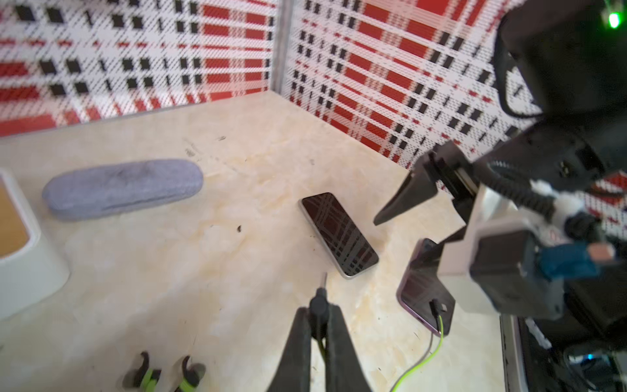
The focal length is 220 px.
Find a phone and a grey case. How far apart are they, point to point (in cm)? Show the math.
Phone: pixel (353, 255), depth: about 33.0 cm
Grey case: pixel (94, 192), depth: about 25.5 cm
Offset in the image plane: about 32.5 cm
Depth offset = 33.0 - 25.5 = 7.5 cm
Distance = sqrt(offset in the image plane^2 + depth offset^2) = sqrt(32.5^2 + 7.5^2) = 33.4 cm
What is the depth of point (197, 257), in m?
0.271
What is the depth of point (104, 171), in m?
0.272
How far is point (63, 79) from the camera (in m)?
0.374
